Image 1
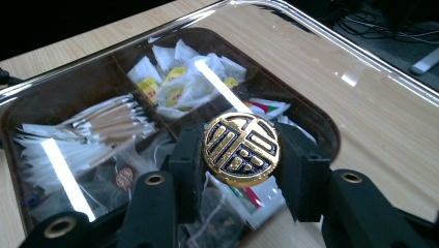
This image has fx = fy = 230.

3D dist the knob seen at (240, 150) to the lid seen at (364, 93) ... 12 inches
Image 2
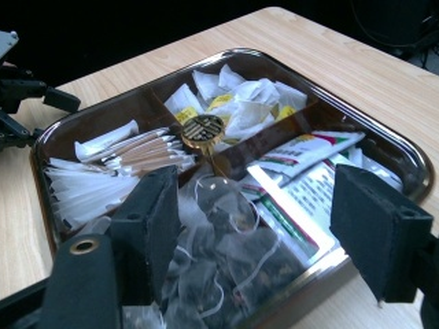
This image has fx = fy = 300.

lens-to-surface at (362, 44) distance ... 17 inches
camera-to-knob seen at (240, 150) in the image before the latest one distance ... 4 inches
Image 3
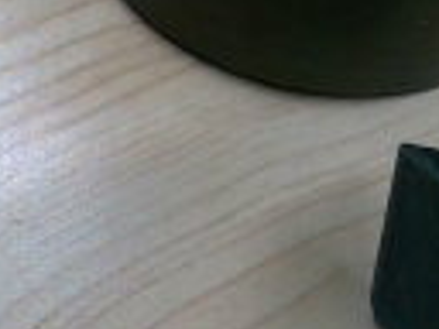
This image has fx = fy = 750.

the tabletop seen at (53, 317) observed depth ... 4 inches
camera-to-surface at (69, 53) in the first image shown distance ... 15 inches
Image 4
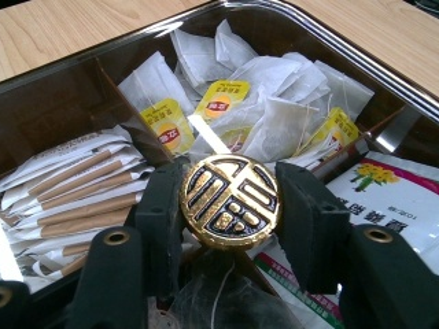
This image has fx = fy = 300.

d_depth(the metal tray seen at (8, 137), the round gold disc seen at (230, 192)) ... 3 inches
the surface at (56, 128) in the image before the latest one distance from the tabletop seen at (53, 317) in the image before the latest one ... 1 inch
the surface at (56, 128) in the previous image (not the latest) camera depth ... 4 inches
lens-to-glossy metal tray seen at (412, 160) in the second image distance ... 8 inches
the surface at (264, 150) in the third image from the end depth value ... 11 inches
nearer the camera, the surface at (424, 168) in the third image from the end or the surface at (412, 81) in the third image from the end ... the surface at (424, 168) in the third image from the end
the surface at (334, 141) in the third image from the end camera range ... 10 inches
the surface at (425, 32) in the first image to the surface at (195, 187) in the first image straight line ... 85 inches
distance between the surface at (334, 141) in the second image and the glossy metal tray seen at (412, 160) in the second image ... 2 inches
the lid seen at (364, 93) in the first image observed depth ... 13 inches
